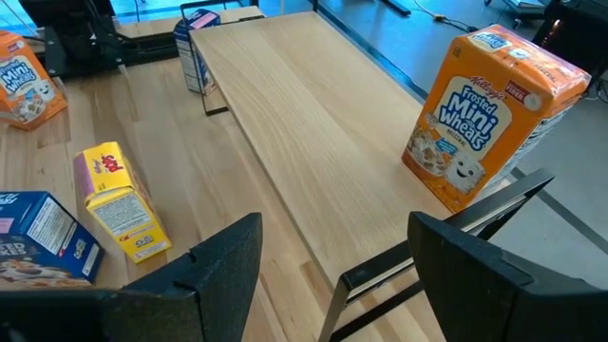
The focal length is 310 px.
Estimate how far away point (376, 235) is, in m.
0.237
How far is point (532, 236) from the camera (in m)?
1.426
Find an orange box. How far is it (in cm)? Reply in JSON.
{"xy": [507, 88], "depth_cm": 18.3}
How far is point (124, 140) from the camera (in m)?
0.479
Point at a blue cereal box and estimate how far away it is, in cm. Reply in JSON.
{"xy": [51, 252], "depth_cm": 27.5}
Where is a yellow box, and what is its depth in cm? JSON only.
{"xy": [115, 194], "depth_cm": 27.1}
